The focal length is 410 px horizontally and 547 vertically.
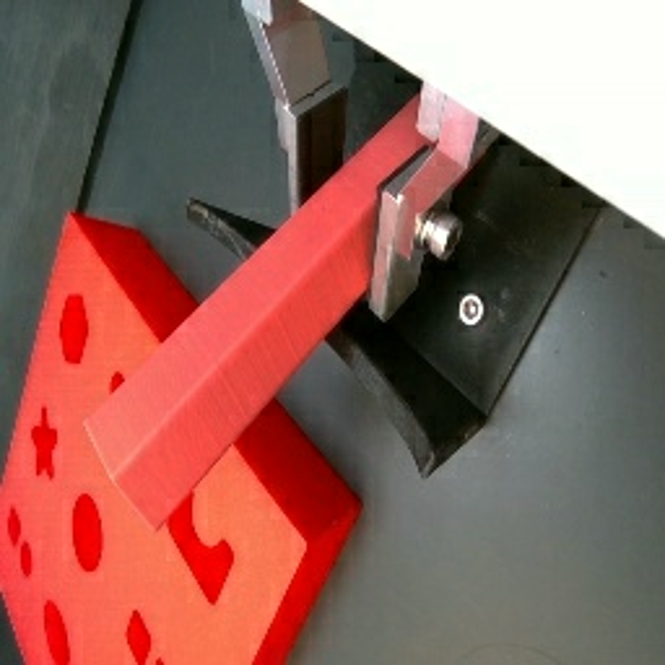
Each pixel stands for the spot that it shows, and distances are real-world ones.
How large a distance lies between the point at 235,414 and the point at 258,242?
63mm

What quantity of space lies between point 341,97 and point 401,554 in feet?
0.499

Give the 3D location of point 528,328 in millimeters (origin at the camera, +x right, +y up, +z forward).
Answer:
(79, 2, 157)

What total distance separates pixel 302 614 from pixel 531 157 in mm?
189

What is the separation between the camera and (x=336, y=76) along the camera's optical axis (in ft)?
0.701

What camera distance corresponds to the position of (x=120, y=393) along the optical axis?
0.106m

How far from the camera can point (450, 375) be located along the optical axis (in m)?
0.173

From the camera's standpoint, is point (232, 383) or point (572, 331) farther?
point (572, 331)

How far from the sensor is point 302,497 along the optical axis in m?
0.181

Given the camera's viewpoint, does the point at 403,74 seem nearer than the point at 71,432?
Yes

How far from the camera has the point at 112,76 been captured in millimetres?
325

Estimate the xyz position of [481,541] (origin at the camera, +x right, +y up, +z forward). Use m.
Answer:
(0.067, -0.066, 0.172)

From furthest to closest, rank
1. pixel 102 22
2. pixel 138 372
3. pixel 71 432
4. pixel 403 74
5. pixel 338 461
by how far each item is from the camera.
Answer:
pixel 102 22 > pixel 71 432 > pixel 338 461 > pixel 403 74 > pixel 138 372

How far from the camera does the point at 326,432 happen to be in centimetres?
21.4

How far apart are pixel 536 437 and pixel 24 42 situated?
1.260 feet

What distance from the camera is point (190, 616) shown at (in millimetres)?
196

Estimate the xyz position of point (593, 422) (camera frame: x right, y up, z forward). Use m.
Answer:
(0.101, -0.025, 0.151)

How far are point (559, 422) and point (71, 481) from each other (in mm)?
276

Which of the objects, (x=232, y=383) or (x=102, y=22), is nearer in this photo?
(x=232, y=383)

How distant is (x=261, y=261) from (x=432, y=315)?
0.267ft

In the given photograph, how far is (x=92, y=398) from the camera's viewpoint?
9.64 inches

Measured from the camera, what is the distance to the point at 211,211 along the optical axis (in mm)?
165

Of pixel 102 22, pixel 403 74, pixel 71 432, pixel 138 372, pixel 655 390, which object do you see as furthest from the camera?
pixel 102 22
